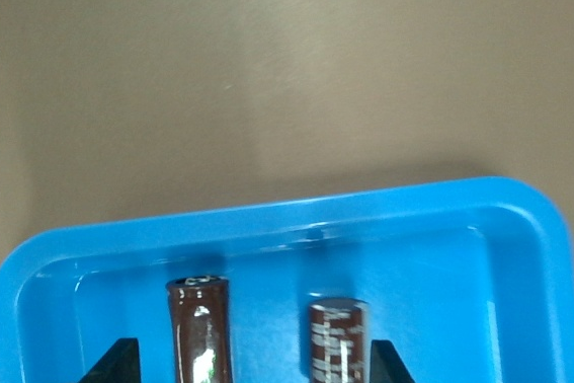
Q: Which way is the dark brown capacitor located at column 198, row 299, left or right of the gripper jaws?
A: Going by the photo, left.
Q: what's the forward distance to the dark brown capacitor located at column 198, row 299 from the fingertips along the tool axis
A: It's 0.9 cm.
